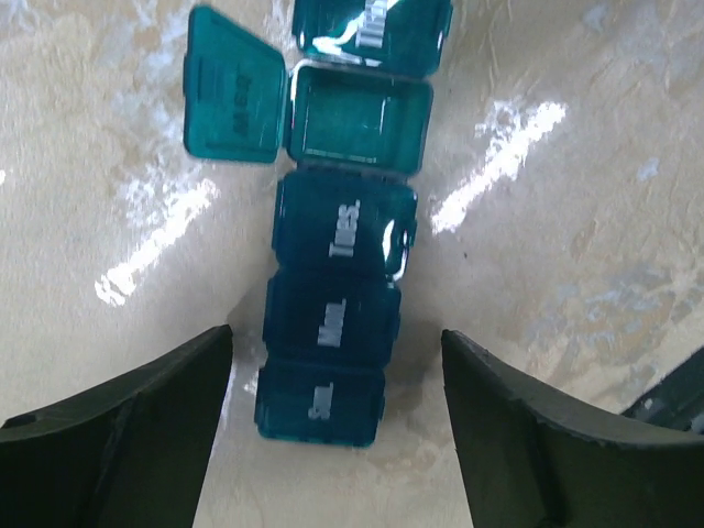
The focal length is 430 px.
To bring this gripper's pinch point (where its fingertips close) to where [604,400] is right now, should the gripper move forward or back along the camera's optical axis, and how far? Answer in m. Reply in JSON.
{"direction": "forward", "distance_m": 0.020}

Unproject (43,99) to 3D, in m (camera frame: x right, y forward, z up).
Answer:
(-0.098, 0.131, 0.052)

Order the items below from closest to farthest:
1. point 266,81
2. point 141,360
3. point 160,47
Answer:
point 266,81, point 160,47, point 141,360

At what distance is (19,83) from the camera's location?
13.0cm

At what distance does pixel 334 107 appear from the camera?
0.388 feet

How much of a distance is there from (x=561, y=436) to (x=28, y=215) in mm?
164

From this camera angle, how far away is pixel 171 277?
147 millimetres

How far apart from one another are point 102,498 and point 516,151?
0.14 metres

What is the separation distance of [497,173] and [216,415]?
12.0cm

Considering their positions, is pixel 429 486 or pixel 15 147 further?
pixel 429 486

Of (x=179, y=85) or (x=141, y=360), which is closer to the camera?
(x=179, y=85)

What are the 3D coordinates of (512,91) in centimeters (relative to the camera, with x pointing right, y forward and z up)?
(5.0, 13.8, 5.7)

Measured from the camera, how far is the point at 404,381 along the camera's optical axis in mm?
161

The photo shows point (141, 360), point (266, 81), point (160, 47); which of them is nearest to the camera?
point (266, 81)

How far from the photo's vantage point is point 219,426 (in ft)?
0.53

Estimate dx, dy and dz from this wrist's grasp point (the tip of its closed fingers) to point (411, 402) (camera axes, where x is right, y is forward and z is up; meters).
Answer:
(0.028, 0.015, -0.027)

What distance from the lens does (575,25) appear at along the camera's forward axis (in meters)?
0.13

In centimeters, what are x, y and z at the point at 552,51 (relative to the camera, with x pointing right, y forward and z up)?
(6.2, 13.6, 6.9)

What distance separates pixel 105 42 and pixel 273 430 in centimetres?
13.0

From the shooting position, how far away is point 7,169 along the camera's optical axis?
13.5 cm

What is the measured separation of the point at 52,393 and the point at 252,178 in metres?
0.11

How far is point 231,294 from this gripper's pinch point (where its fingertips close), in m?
0.04

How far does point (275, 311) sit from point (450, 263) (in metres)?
0.06

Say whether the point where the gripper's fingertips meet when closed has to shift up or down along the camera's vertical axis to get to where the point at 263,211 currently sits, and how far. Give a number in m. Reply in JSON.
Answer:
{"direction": "up", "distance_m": 0.043}

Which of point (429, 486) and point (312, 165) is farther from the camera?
point (429, 486)

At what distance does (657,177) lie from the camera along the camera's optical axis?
0.15m

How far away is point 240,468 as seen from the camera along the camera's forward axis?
0.545 feet
